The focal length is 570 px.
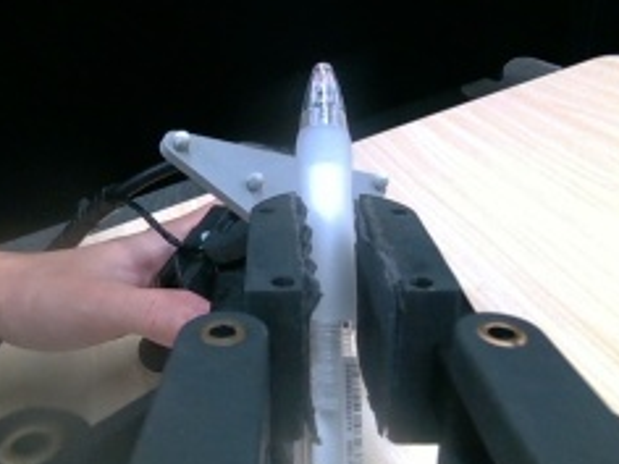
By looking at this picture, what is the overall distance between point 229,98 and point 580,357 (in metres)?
0.66

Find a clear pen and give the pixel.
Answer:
[326,237]

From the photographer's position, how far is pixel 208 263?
0.735 ft

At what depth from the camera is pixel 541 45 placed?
105.7 cm

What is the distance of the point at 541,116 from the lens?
480 mm

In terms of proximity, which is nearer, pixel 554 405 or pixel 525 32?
pixel 554 405

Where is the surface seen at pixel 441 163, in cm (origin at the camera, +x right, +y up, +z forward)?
(10.2, 5.3, 44.5)

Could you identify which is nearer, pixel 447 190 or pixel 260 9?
pixel 447 190

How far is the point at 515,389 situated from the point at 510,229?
0.33 metres

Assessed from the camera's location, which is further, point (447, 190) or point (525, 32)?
point (525, 32)

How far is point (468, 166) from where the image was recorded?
43.8cm

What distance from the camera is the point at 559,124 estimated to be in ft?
1.53

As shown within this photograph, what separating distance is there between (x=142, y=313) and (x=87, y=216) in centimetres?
7.5

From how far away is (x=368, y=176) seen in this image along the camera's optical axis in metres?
0.23

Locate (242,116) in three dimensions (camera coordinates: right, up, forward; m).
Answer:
(-0.103, 0.177, 0.864)

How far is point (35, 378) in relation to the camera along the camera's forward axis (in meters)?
0.32

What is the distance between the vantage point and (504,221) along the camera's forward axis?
0.38 meters

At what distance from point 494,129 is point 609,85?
12.4cm
